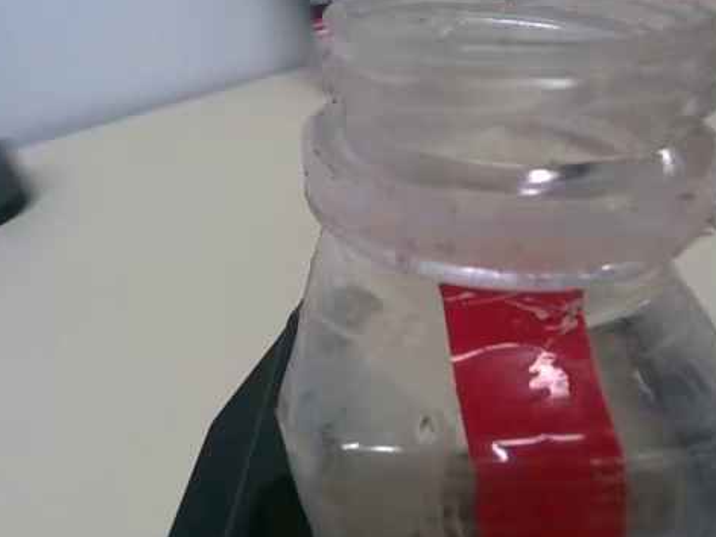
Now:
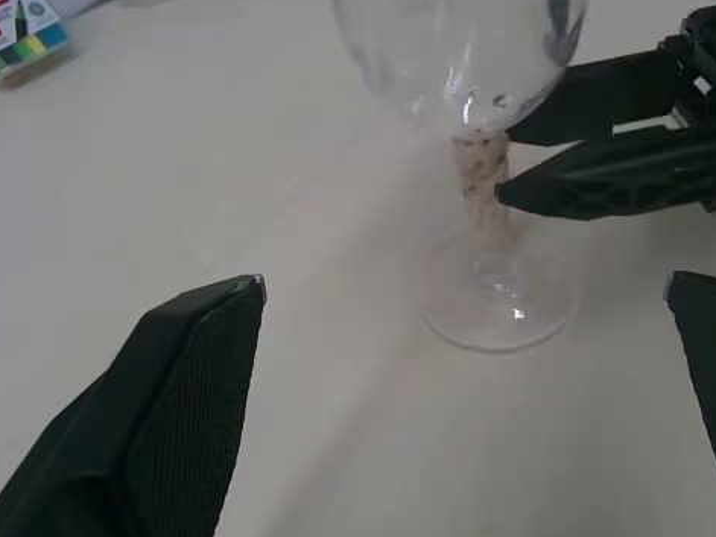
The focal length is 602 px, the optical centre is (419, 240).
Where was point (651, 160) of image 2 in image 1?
out of view
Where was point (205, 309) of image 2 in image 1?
on the gripper
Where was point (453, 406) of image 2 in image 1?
out of view
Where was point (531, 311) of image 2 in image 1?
out of view
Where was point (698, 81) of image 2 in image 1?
out of view
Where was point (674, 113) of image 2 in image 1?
out of view
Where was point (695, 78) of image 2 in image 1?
out of view
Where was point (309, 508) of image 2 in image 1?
out of view
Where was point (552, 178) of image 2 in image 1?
out of view
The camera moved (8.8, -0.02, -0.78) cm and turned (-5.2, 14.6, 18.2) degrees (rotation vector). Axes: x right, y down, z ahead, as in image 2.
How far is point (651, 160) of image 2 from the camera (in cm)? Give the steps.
Same point in image 1: out of view, so can't triangulate
Estimated depth ≈ 16.6 cm
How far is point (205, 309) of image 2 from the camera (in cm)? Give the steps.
Same point in image 1: it moves with the camera, so can't triangulate
Estimated depth ≈ 8.0 cm
